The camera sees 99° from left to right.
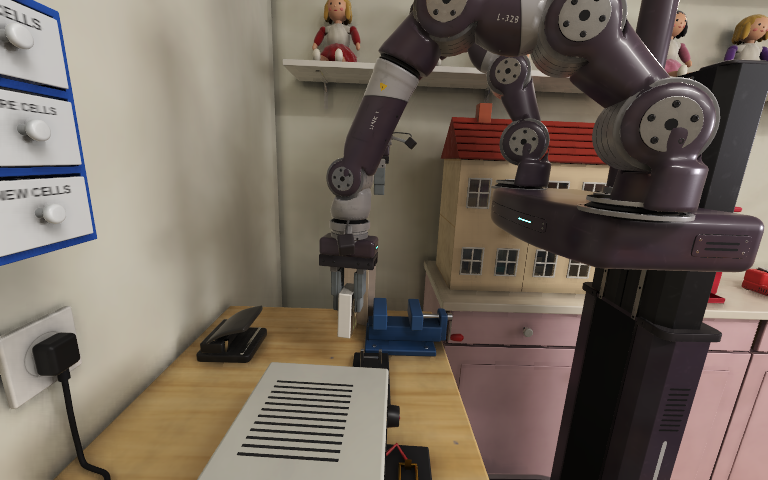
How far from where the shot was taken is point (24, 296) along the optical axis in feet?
1.221

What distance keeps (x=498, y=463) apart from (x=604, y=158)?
1.094m

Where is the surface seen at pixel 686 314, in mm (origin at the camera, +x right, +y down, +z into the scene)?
(527, 130, 579)

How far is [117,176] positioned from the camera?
0.499 m

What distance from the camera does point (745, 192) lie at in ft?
4.347

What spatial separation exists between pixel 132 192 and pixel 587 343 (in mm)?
967

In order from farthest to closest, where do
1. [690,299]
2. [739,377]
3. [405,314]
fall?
[739,377] → [405,314] → [690,299]

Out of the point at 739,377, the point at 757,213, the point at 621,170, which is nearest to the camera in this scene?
the point at 621,170

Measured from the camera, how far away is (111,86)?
48.2 cm

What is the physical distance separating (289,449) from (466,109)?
1210mm

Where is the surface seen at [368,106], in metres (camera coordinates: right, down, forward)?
(-0.023, -0.196, 0.488)

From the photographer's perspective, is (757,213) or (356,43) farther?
(757,213)

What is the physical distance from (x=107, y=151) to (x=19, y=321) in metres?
0.245

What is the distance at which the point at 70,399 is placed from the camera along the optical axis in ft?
1.330

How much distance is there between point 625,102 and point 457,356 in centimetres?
82.5

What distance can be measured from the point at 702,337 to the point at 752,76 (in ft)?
1.370

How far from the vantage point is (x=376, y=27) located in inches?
46.03

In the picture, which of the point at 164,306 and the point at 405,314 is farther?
the point at 405,314

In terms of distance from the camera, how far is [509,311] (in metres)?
0.975

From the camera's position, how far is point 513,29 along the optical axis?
0.415 meters

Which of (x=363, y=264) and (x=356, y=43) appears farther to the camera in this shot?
(x=356, y=43)

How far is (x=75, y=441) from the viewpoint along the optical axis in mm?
419

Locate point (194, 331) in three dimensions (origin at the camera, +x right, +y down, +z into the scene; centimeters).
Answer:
(-41.6, 20.1, 72.8)
